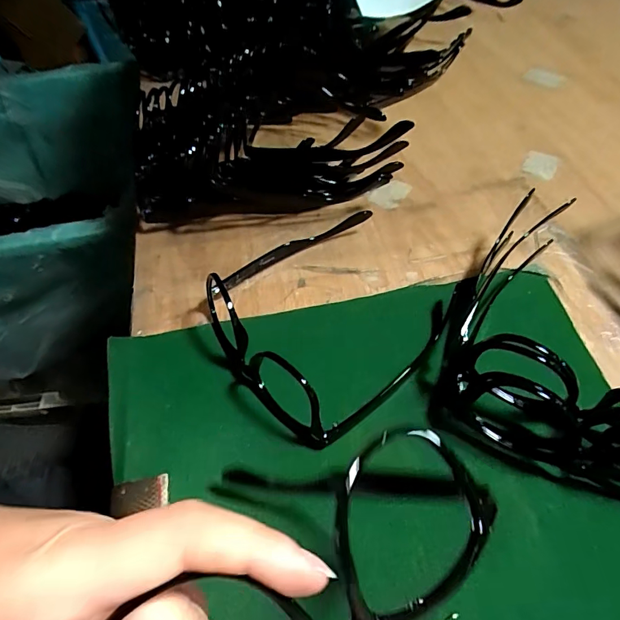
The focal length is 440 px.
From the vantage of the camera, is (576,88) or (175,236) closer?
(175,236)

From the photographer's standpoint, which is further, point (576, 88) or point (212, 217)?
point (576, 88)

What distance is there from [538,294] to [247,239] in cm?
23.9

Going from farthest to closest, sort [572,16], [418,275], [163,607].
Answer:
[572,16] > [418,275] > [163,607]

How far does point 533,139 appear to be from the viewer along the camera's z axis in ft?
1.436

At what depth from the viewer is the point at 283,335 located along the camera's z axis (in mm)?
319

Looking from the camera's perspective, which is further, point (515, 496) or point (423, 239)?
point (423, 239)

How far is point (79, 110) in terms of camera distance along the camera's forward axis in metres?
0.796

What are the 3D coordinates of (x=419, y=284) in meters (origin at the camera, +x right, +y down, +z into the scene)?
(0.086, -0.020, 0.347)

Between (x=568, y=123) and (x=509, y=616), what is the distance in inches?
17.84

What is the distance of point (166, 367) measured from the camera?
12.31 inches

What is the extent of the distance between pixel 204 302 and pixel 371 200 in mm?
176

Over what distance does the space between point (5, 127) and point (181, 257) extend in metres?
0.733

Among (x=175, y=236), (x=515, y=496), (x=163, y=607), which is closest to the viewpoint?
(x=163, y=607)

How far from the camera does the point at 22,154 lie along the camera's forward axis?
0.879 metres

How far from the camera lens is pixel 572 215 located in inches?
14.95

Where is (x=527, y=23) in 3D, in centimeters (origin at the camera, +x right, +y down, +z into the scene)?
(28.1, -37.0, 56.9)

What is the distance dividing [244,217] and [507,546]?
31.1 centimetres

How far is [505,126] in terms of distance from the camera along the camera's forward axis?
0.457m

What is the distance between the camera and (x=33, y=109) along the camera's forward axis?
2.669ft

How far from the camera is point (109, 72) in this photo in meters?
0.739

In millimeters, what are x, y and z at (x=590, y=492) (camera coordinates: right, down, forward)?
(159, 103, 249)

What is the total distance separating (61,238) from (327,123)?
1.198 feet
